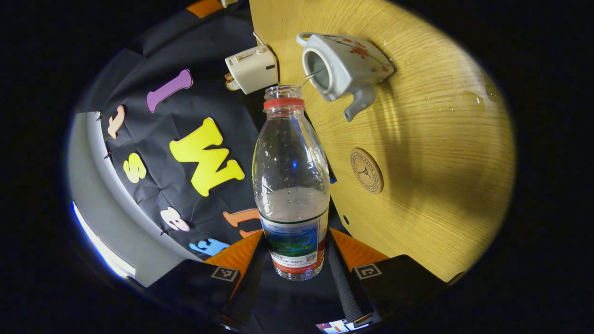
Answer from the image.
Operator: Now determine: the spot at (262, 200) or the spot at (229, 199), which is farther from the camera?
Robot: the spot at (229, 199)
Operator: How much larger is the depth of the spot at (207, 139) than that of the spot at (342, 270)?
Robot: 49.0 centimetres
Operator: How far off is the spot at (240, 187) from whoever took this picture?
Robot: 64.6 centimetres
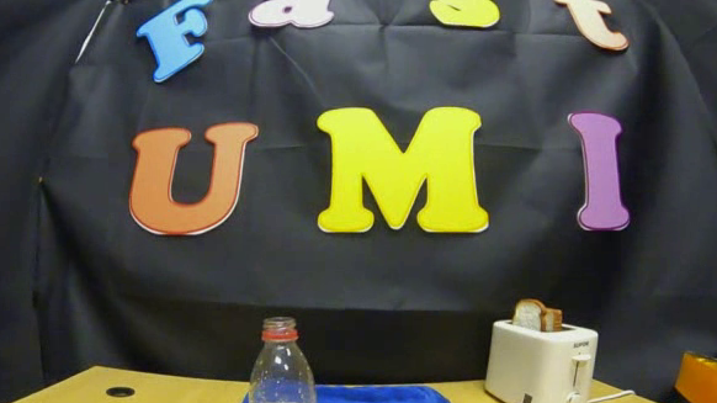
Operator: Now determine: the spot at (279, 237) or the white toaster seen at (541, 367), which is farther from the camera?
Robot: the spot at (279, 237)
Operator: How far off is the spot at (421, 192) from whoever took this picture?
Robot: 74.0 centimetres
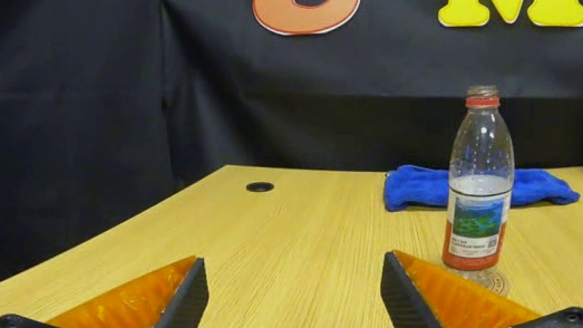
Operator: Now determine: the table seen at (279, 242) or the spot at (81, 9), which is farther from the camera?
Robot: the spot at (81, 9)
Operator: How far off is the spot at (168, 115) from whoever took this picture?
Robot: 87.1 centimetres
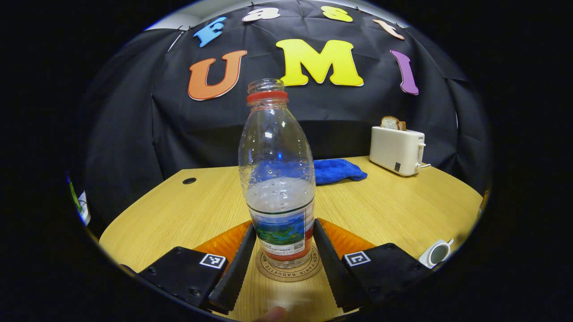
Operator: Now determine: the spot at (178, 133) or the spot at (204, 229), which is farther from the camera?
Robot: the spot at (178, 133)
Operator: How far off is the spot at (353, 244) from whoever took this picture?
Robot: 8.3 centimetres
